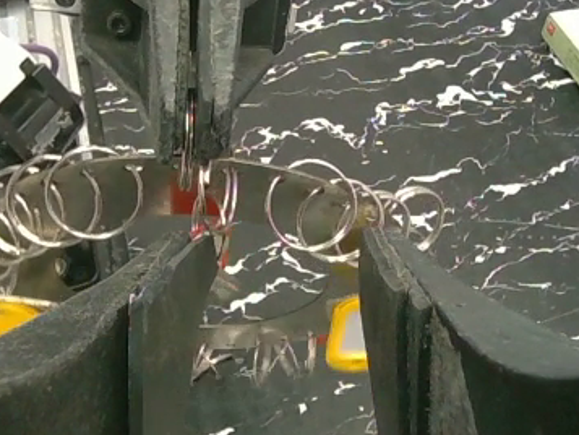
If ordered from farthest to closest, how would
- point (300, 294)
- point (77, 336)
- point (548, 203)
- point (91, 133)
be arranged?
point (91, 133), point (548, 203), point (300, 294), point (77, 336)

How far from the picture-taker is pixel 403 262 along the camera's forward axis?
121 millimetres

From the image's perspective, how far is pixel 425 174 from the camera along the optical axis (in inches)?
23.68

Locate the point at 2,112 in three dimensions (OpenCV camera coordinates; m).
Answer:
(-0.206, -0.075, 0.452)

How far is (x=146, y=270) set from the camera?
11.5 cm

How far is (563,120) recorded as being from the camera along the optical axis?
0.638m

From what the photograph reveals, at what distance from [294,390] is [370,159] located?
234 mm

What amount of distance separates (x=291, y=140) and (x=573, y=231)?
0.272 meters

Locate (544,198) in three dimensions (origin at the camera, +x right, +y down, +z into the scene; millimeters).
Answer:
(234, -17, 584)

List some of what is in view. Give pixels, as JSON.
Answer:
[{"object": "red key", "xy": [201, 208]}]

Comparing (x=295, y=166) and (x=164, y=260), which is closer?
(x=164, y=260)

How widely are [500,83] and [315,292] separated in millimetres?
319

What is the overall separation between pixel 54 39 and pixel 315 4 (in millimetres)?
308

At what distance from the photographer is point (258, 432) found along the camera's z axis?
0.472m

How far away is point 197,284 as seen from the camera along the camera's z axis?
149 millimetres

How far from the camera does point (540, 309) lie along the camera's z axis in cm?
52.3

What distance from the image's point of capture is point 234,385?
1.616 feet

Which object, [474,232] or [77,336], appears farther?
[474,232]
